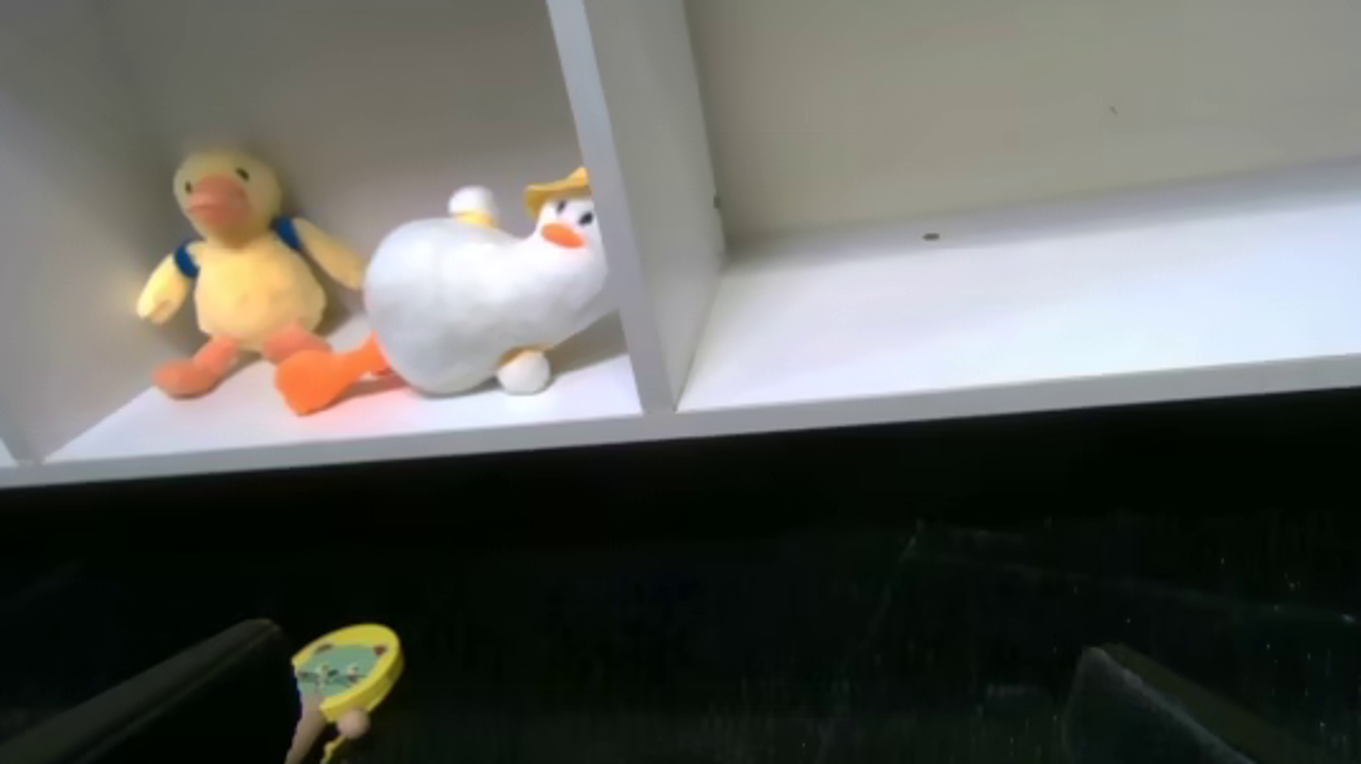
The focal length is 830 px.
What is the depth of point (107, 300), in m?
0.431
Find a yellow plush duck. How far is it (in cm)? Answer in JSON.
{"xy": [257, 295], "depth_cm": 43.9}
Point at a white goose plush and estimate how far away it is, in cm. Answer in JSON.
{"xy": [483, 295], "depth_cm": 34.0}
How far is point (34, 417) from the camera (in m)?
0.390
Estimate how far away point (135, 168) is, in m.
0.455
